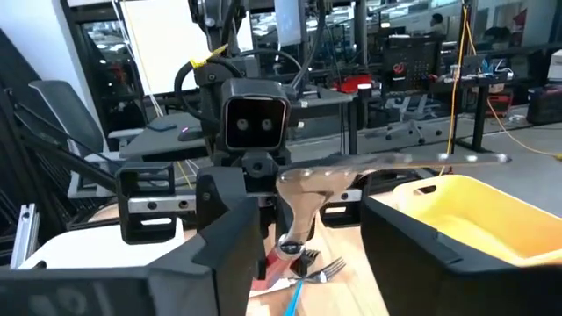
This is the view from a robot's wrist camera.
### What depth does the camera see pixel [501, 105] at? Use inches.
Approximately 141.7 in.

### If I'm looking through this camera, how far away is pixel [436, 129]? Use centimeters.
Roughly 350.5 cm from the viewpoint.

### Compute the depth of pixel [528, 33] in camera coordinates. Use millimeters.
Its depth is about 4179 mm.

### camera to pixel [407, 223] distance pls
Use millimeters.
I'd say 81 mm.

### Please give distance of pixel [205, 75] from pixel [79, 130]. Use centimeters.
roughly 189.3 cm

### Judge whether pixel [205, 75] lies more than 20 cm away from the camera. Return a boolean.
true

